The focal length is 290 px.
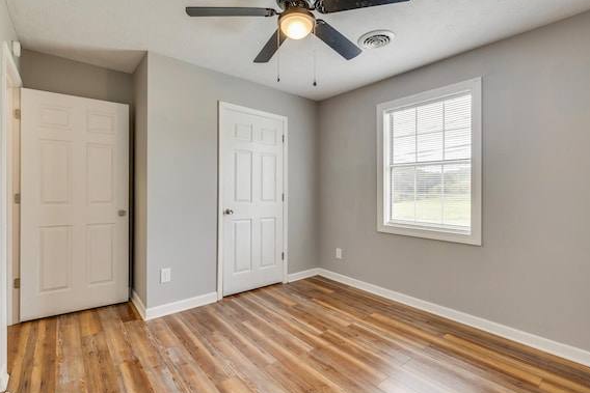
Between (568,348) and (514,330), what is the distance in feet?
1.04

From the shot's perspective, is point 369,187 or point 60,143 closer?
point 60,143

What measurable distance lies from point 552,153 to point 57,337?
410 cm

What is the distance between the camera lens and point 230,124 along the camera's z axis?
323 centimetres

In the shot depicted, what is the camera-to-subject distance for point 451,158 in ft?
9.16

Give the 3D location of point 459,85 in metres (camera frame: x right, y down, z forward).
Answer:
(1.50, -1.01, 2.68)

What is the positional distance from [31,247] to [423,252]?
3.69 metres

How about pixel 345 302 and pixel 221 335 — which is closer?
pixel 221 335

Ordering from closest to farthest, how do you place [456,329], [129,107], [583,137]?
[583,137]
[456,329]
[129,107]

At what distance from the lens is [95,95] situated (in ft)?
9.73

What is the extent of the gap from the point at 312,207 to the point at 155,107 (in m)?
2.31

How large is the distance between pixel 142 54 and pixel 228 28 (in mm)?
1021

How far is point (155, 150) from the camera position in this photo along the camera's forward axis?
2703 millimetres

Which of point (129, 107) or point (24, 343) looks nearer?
point (24, 343)

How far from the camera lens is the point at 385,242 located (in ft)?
10.9

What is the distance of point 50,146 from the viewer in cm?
264

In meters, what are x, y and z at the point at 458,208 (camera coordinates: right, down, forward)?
(1.53, 0.12, 2.75)

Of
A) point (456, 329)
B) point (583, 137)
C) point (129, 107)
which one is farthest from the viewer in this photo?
point (129, 107)

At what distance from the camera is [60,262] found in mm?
2704

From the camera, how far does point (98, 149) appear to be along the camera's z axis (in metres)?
2.87

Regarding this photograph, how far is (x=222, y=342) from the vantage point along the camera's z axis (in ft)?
7.55

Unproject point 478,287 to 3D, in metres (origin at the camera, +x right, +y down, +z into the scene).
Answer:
(1.61, 0.80, 2.59)

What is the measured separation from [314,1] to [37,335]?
3239 mm
